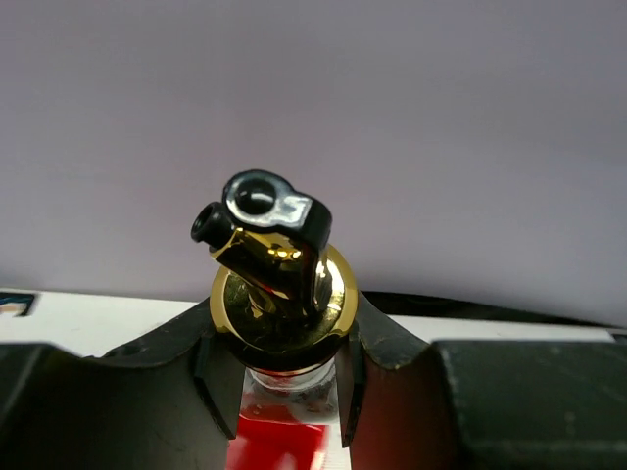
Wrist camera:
**Point <111, 279> is how far from the camera? A rough figure will do. Don't use digits.**
fifty centimetres

**Would you say point <612, 313> sits under 100 centimetres away from the camera?**
yes

**Nearer to camera: point <572, 141>, or point <271, 203>?**
point <271, 203>

**Looking at this photo, what's the depth of point <551, 153>? A rough figure will do. Don't use digits.**
forty-one centimetres

**Tell me the distance from the camera to point <155, 176>. A rough figure will do. Don't use digits.**
forty centimetres

**Say the depth of point <144, 192>. A rough figure will do. Don't use digits.**
forty-one centimetres

**Could you work out the distance between point <111, 279> and point <271, 203>? A rough figure will do. Don't use digits.**
fifty centimetres

